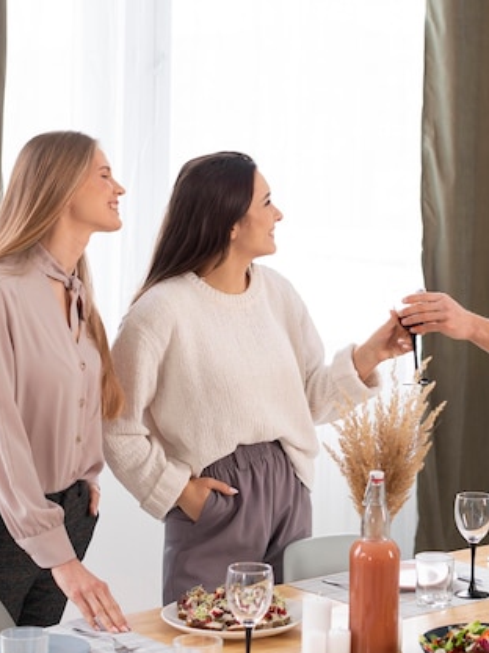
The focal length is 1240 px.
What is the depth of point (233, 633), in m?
2.107
